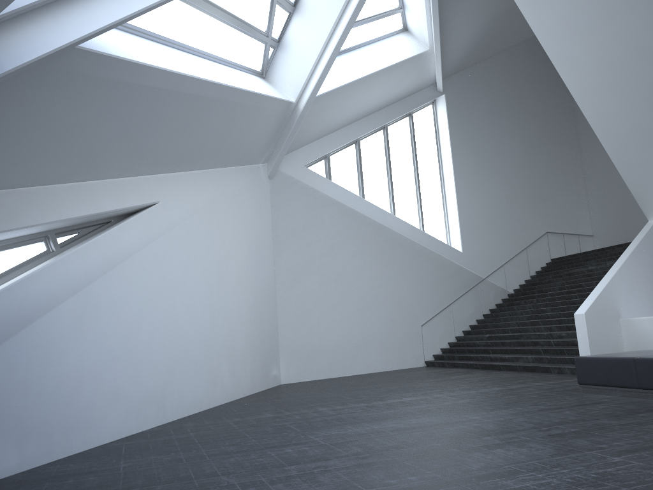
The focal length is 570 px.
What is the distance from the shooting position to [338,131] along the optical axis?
1745 centimetres

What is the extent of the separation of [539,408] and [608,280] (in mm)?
6444

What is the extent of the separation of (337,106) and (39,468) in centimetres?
1240

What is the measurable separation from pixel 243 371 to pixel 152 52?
6.96m

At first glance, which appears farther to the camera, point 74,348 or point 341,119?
point 341,119

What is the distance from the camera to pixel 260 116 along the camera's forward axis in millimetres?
12588

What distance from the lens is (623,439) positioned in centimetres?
546

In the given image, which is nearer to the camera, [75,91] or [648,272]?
[75,91]

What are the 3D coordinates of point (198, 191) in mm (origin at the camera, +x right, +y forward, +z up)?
(-2546, 11205, 1055)

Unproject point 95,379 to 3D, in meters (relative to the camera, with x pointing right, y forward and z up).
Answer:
(-3.00, 7.33, -1.75)

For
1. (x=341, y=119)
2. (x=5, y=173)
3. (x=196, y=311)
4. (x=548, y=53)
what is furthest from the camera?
(x=341, y=119)

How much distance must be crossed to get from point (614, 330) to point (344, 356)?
6999 millimetres

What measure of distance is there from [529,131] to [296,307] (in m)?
13.8

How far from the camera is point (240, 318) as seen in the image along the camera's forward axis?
41.1 feet

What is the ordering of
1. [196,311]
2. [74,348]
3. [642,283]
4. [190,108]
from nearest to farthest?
[74,348] → [190,108] → [196,311] → [642,283]

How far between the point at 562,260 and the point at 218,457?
1872 centimetres

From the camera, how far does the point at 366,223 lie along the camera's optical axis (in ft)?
57.3

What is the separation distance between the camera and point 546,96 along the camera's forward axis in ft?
80.8

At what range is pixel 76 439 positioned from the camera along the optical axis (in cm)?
686

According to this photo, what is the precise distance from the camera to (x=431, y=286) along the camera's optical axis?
18.6 m

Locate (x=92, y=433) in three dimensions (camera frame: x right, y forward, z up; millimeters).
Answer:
(-2964, 7153, -2384)

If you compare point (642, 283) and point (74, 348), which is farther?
point (642, 283)

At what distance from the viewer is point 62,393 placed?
669cm
